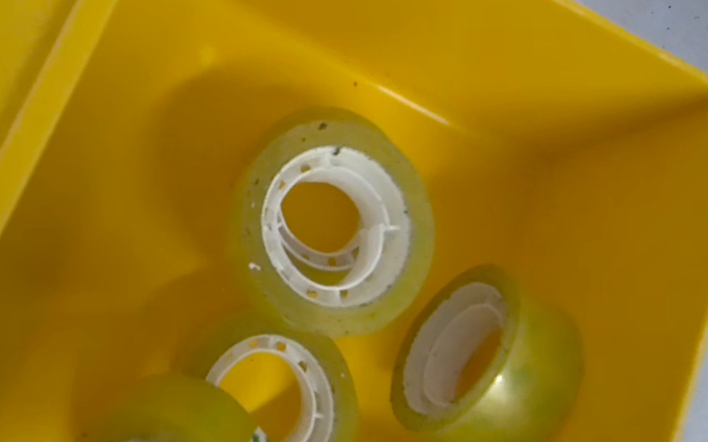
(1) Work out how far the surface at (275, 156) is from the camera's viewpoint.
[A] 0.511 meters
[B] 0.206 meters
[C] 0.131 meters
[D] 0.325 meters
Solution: C
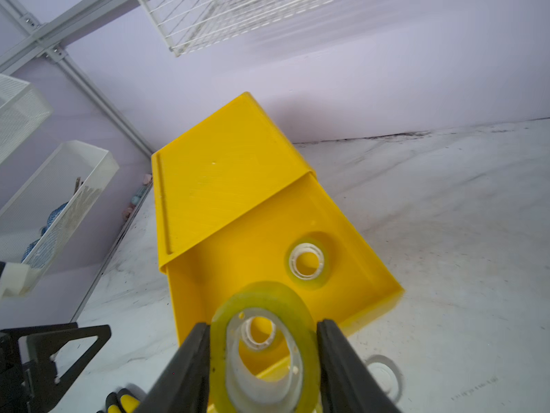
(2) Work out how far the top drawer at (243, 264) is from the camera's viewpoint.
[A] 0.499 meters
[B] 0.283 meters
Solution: B
